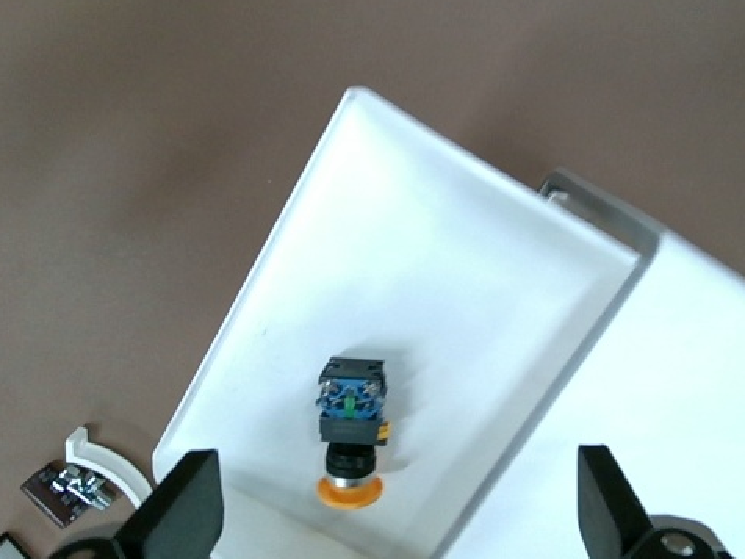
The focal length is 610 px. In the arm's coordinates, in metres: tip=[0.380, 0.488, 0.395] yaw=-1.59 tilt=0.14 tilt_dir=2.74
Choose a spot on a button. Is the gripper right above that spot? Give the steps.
Button: pixel (351, 429)
Going straight down, the gripper lands at: (433, 262)
Offset right in the image ≈ -0.044 m
Offset up in the image ≈ -0.087 m
Image right, in the arm's axes = (cos(yaw), sin(yaw)) = (cos(-1.59), sin(-1.59)) = (-0.019, -1.000)
Image up, in the arm's axes = (-sin(yaw), cos(yaw)) = (1.000, -0.019)
Move = offset right × image right + offset up × image up = -0.044 × (-0.019, -1.000) + (-0.087) × (1.000, -0.019) = (-0.086, 0.046) m
Goal = tip + move = (0.380, 0.488) + (-0.086, 0.046) = (0.294, 0.534) m
Length of the move = √((-0.086)² + 0.046²) = 0.098 m
Lined up (within 0.02 m)? 0.098 ≥ 0.02, so no
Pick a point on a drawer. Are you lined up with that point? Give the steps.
Drawer: pixel (404, 281)
Going straight down, the gripper lands at: (433, 262)
Offset right in the image ≈ -0.017 m
Offset up in the image ≈ -0.011 m
Image right, in the arm's axes = (cos(yaw), sin(yaw)) = (cos(-1.59), sin(-1.59)) = (-0.019, -1.000)
Image up, in the arm's axes = (-sin(yaw), cos(yaw)) = (1.000, -0.019)
Move = offset right × image right + offset up × image up = -0.017 × (-0.019, -1.000) + (-0.011) × (1.000, -0.019) = (-0.011, 0.017) m
Goal = tip + move = (0.380, 0.488) + (-0.011, 0.017) = (0.369, 0.505) m
Length of the move = √((-0.011)² + 0.017²) = 0.02025 m
Lined up (within 0.02 m)? 0.02025 ≥ 0.02, so no
